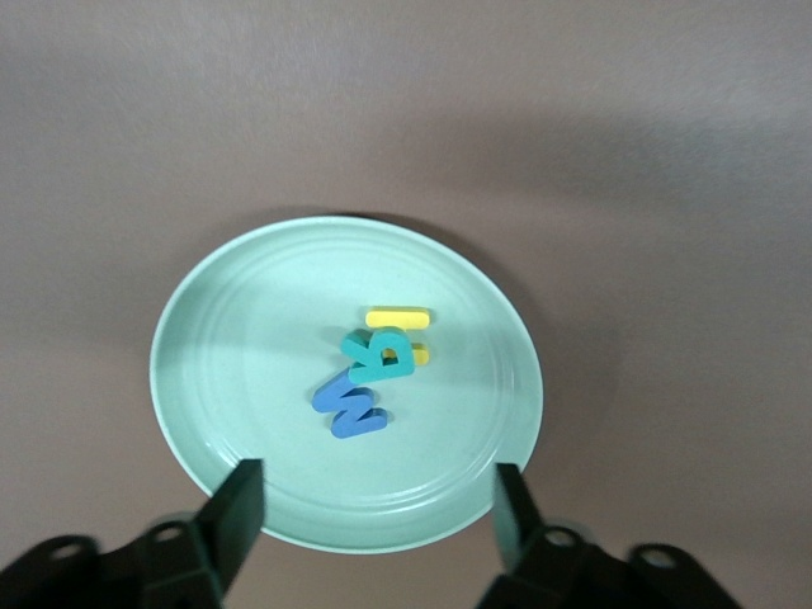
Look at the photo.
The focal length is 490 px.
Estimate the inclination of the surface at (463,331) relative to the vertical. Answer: 78°
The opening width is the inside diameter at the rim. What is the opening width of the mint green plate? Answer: 19.2 cm
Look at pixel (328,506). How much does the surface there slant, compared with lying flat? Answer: 22°
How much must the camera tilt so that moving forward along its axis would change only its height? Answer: 22°
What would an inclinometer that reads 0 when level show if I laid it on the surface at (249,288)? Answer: 16°
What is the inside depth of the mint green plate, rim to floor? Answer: 2.0 cm
